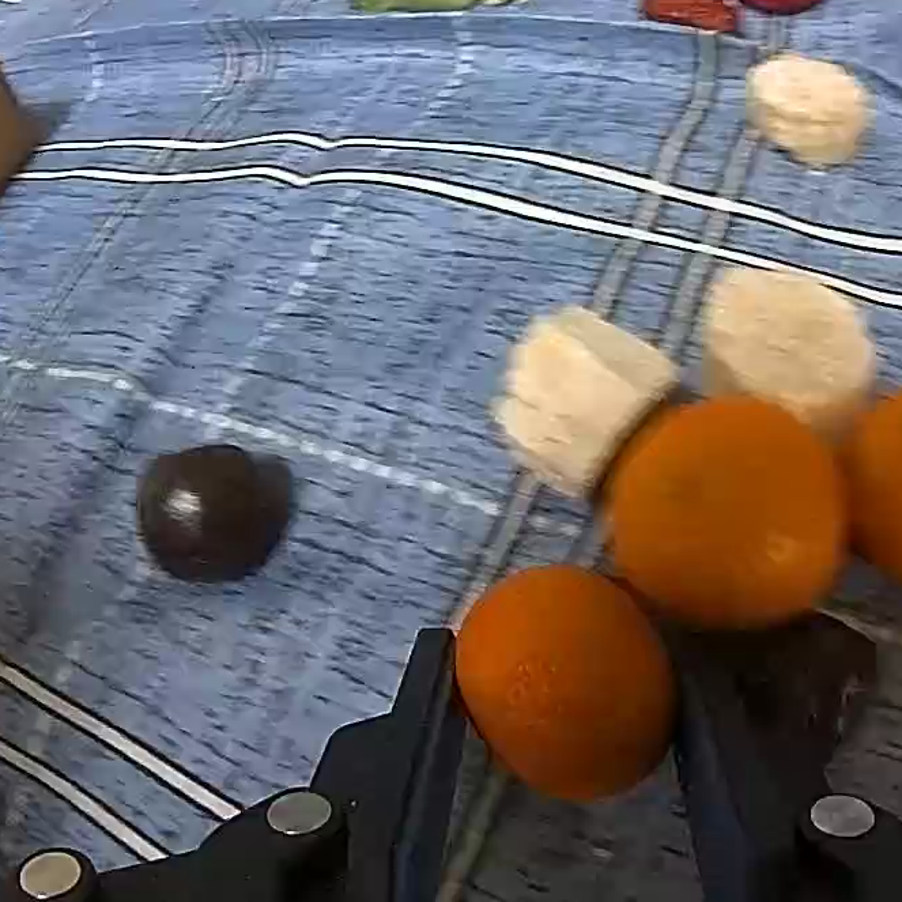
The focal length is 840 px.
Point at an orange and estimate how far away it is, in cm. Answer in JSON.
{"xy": [566, 678], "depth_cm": 10.1}
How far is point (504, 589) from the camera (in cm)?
11.2
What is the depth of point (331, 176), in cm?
20.4
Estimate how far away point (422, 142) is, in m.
0.206
